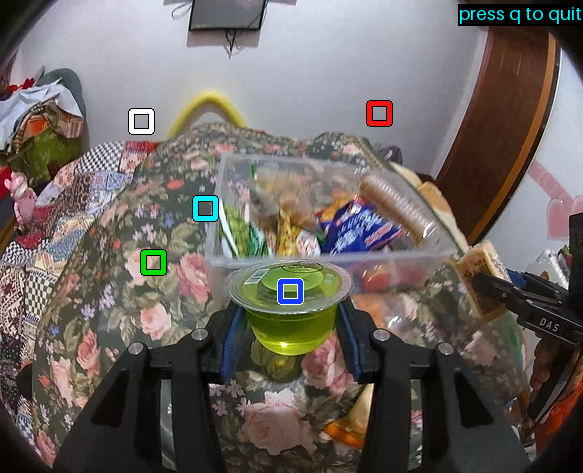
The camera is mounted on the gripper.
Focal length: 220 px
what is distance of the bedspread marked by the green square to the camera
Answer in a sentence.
I'd say 21.0 cm.
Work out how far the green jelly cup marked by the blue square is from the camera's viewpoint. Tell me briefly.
10.1 cm or so.
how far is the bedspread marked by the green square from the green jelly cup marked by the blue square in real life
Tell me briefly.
Just about 18.6 cm.
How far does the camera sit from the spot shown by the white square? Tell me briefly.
Roughly 102.6 cm from the viewpoint.
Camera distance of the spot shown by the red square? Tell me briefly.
Estimated at 139.9 cm.
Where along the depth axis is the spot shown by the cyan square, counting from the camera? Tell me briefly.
About 27.6 cm from the camera.
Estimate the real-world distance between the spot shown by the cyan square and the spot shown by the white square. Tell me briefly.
About 129.7 cm, straight-line.
